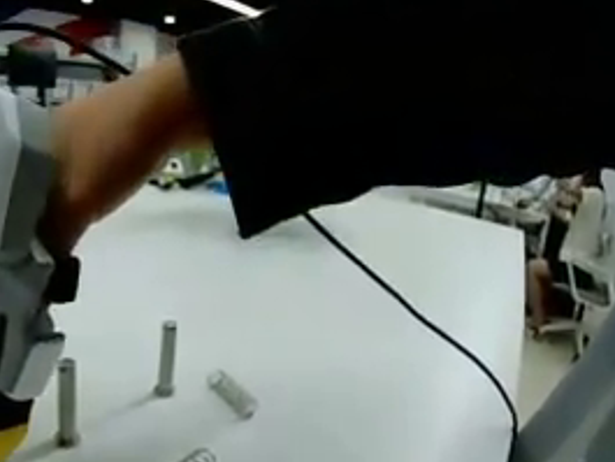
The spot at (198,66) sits 21.4 cm from the camera.
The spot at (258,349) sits 45.8 cm from the camera.
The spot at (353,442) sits 33.1 cm from the camera.
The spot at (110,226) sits 88.5 cm from the camera.
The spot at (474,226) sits 171.2 cm from the camera.
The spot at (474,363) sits 50.9 cm from the camera.
